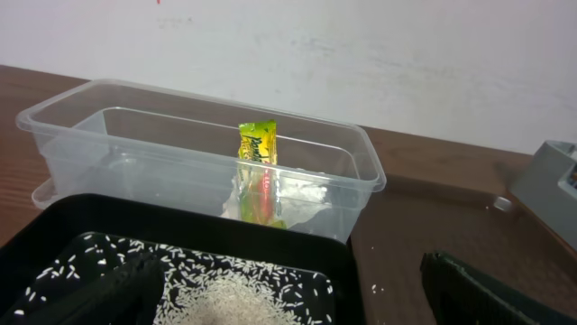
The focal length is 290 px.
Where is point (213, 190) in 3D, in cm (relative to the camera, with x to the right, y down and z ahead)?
(-6.9, 2.4, 26.2)

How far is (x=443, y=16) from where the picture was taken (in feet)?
1.718

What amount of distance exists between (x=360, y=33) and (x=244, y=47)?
0.213 meters

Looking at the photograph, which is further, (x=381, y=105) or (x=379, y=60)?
(x=381, y=105)

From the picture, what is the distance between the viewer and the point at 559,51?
562 millimetres

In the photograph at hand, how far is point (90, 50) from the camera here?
52.9 centimetres

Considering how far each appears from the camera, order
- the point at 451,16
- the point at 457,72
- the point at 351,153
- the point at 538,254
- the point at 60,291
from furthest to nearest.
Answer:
the point at 457,72 → the point at 451,16 → the point at 538,254 → the point at 351,153 → the point at 60,291

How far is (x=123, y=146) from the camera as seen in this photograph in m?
0.237

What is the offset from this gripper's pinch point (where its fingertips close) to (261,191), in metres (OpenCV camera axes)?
(-0.025, -0.008, 0.165)

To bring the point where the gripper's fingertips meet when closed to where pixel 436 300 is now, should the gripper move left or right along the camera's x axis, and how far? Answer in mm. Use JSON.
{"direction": "right", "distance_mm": 43}

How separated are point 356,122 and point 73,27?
556 mm

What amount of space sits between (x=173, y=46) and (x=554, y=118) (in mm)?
809

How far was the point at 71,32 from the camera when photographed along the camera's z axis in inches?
20.22

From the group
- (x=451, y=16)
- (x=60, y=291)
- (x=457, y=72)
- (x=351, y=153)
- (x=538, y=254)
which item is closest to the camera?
(x=60, y=291)

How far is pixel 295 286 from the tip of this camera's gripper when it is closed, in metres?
0.192

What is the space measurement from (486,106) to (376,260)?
492 mm

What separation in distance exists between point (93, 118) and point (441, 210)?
0.463 meters

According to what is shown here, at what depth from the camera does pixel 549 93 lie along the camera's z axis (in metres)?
0.605

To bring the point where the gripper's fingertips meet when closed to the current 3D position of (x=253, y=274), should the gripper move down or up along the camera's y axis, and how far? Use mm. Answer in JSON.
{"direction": "down", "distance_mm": 70}

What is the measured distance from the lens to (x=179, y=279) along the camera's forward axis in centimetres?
25.3

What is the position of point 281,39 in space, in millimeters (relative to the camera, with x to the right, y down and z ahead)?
(-17, -226, 533)

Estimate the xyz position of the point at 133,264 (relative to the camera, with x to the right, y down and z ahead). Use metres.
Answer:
(-0.043, 0.028, 0.079)

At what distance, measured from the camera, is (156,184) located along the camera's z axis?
263 mm

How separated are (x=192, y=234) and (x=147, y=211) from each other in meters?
0.045

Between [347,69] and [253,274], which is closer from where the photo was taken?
[253,274]

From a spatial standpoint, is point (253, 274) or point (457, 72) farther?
point (457, 72)

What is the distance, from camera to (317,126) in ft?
1.158
